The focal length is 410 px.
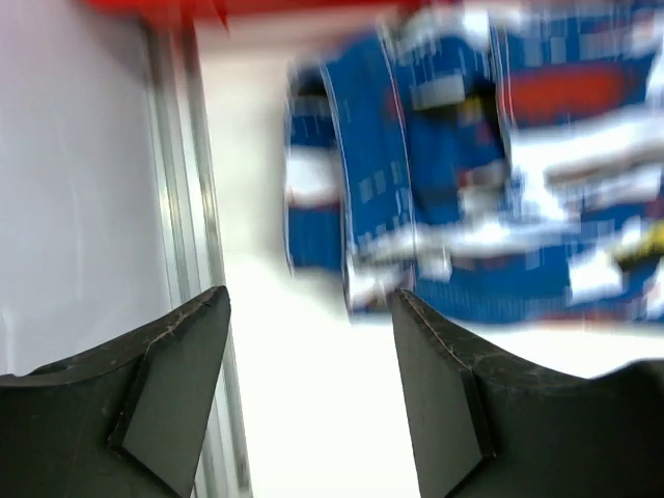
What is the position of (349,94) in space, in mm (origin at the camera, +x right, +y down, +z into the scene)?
(15, -94, 242)

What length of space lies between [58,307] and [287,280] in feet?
0.501

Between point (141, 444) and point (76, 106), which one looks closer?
point (141, 444)

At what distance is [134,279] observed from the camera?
28.7cm

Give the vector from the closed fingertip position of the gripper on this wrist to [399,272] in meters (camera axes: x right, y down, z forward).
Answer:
(0.054, -0.004, 0.112)

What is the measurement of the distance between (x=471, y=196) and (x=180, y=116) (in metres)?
0.225

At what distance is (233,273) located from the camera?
0.316m

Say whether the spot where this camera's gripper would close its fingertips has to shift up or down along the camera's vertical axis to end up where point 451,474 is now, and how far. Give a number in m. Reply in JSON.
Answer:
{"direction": "down", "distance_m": 0.028}

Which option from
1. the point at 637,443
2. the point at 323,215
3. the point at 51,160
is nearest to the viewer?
the point at 637,443

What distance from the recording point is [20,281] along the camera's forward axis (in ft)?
0.608

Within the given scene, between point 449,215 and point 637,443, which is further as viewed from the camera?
point 449,215

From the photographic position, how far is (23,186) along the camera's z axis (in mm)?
192

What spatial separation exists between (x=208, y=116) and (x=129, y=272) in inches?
5.04

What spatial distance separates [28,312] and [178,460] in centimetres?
13.6

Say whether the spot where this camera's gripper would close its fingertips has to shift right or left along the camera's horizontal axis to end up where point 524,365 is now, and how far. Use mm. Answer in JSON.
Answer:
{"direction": "right", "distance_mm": 44}

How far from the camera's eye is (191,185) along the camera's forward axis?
31.7 cm

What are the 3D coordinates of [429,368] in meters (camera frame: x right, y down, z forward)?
(0.025, 0.028, 0.098)

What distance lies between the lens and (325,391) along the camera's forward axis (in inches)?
12.70

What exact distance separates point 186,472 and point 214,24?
0.981ft

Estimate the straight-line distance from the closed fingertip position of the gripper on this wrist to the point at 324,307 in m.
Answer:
0.168

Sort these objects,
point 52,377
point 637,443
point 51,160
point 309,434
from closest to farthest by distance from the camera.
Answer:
point 637,443
point 52,377
point 51,160
point 309,434

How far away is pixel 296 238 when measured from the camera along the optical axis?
0.276 metres

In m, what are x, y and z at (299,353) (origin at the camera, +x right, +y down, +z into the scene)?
(-0.020, 0.079, 0.320)

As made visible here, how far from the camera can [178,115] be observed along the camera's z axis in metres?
0.317

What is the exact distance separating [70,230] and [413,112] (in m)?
0.209

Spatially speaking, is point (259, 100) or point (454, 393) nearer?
point (454, 393)

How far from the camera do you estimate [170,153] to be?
1.057ft
